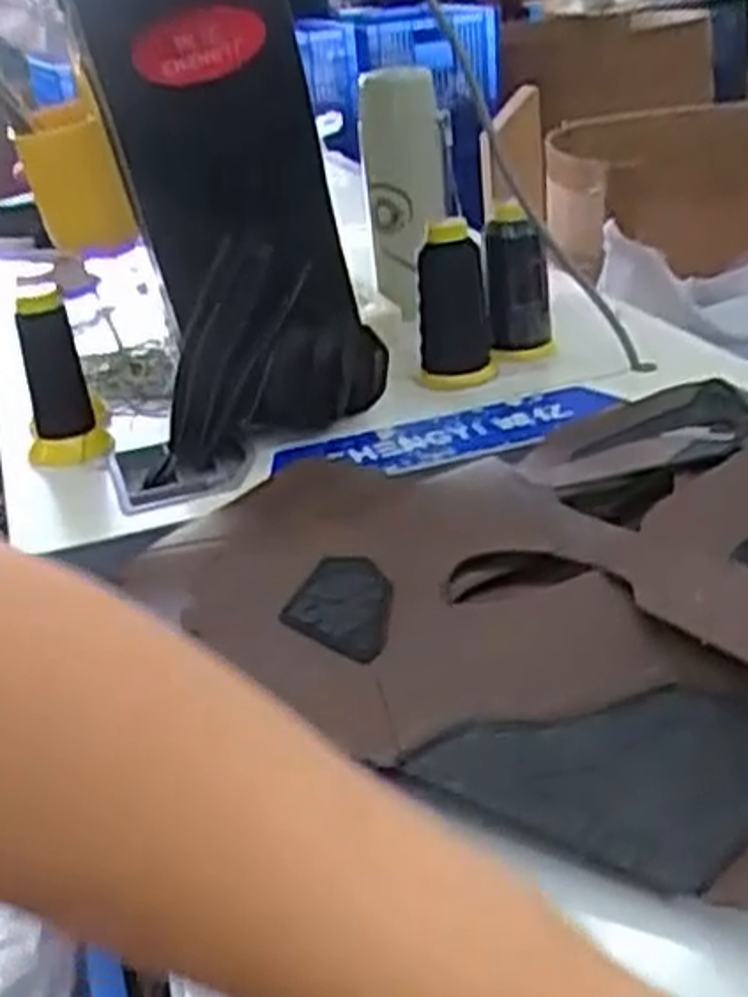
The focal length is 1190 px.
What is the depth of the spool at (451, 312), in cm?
90.1
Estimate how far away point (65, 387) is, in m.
0.809
